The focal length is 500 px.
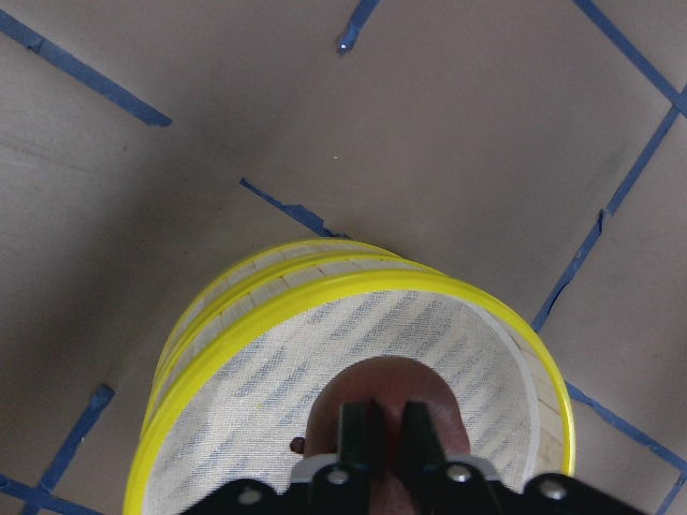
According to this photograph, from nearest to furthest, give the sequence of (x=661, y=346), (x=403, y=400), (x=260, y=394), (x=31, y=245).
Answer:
1. (x=403, y=400)
2. (x=260, y=394)
3. (x=31, y=245)
4. (x=661, y=346)

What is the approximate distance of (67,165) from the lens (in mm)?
286

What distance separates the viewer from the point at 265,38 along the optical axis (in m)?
0.304

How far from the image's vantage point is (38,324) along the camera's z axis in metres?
0.296

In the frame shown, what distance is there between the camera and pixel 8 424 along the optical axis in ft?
0.984

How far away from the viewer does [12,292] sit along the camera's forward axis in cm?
28.9

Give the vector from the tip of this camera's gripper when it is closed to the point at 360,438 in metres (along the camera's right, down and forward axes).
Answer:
(-0.009, -0.009, -0.025)

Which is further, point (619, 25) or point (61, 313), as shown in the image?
point (619, 25)

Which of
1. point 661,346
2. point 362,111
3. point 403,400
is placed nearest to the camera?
point 403,400

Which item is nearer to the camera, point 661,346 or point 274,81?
point 274,81

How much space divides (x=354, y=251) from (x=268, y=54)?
0.135 meters

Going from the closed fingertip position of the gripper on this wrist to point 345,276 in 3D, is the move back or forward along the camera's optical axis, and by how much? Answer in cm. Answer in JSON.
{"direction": "forward", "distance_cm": 6.4}

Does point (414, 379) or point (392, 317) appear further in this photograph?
point (392, 317)

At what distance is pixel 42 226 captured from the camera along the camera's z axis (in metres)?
0.288

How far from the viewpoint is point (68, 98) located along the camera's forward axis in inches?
11.06

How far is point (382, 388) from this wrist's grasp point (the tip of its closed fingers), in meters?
0.015

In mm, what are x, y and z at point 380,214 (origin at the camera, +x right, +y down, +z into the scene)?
(23, -31, 342)

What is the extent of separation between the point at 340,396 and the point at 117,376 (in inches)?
7.94

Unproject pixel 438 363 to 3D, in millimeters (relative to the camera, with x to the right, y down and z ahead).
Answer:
(51, 57, 273)

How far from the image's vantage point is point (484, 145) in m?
0.354

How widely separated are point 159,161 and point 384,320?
6.52 inches

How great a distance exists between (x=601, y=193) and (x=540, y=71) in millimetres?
107

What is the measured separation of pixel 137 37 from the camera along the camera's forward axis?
0.285m

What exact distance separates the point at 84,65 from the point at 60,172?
62 millimetres

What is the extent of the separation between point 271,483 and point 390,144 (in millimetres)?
220

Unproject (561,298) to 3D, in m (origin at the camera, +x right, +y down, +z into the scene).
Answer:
(0.170, 0.031, 0.393)

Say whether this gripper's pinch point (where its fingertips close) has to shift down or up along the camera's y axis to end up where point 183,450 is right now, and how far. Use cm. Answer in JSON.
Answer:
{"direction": "down", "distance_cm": 3.3}
